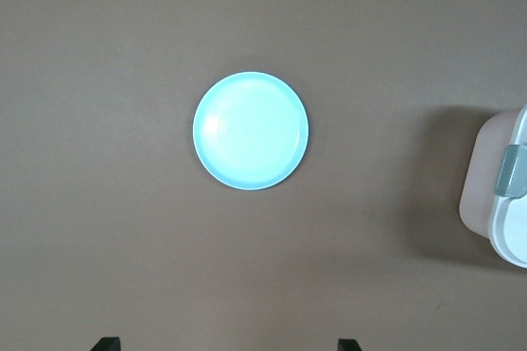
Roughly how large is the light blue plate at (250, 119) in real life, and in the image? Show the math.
Physical span ≈ 18.6 cm
Edges: (250, 72), (250, 189)
Apparent span = 189 - 72 = 117 px
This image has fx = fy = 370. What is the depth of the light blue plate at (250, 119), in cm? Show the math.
Distance from the camera = focal length × physical span / apparent span = 370 × 18.6 / 117 = 58.8 cm
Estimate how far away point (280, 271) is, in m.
0.646
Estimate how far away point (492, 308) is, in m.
0.646
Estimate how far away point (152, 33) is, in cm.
58.3
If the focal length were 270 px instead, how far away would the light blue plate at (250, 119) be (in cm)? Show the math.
Distance from the camera = focal length × physical span / apparent span = 270 × 18.6 / 117 = 42.9 cm
